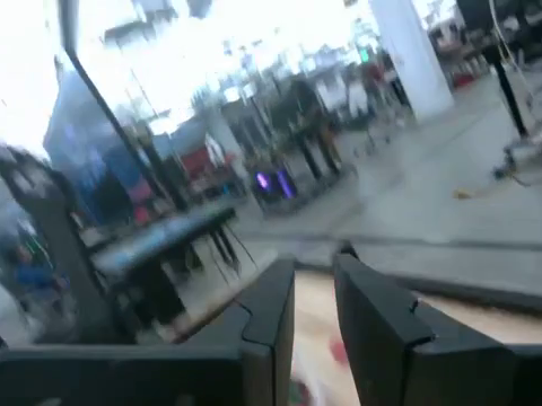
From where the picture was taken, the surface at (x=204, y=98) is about 496.9 centimeters away.
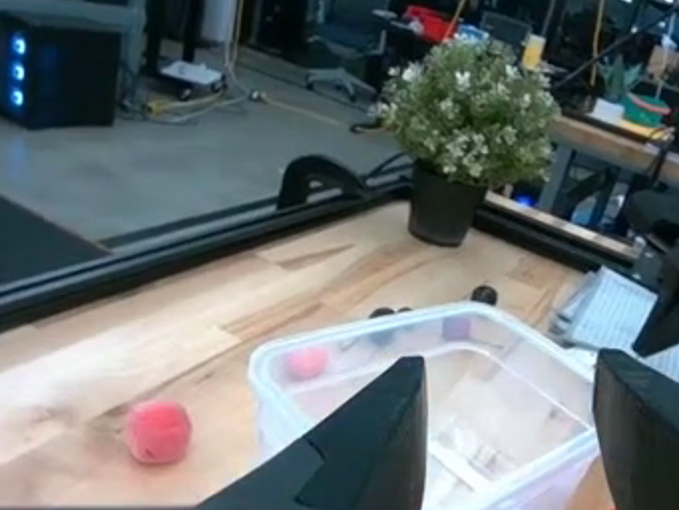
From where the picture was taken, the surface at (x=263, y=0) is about 553.7 centimeters away.
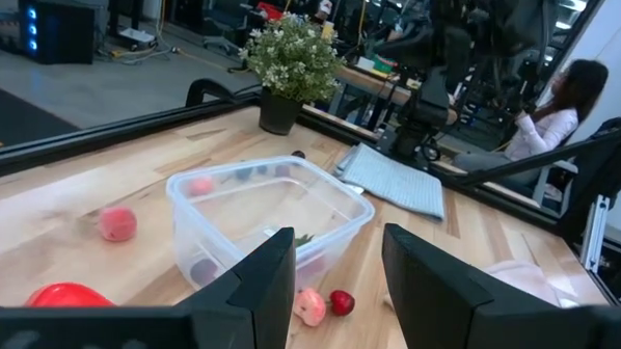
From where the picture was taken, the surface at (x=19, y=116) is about 195.8 centimeters away.
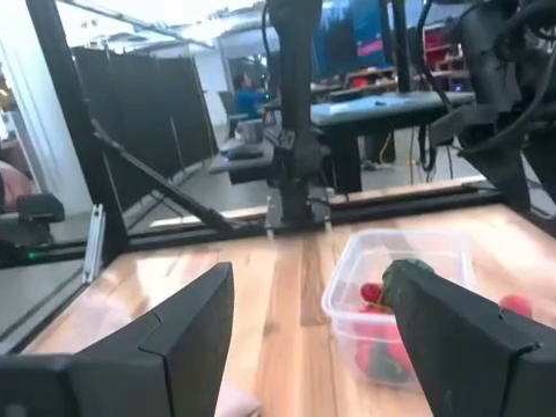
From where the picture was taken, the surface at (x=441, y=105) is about 104.8 centimeters away.
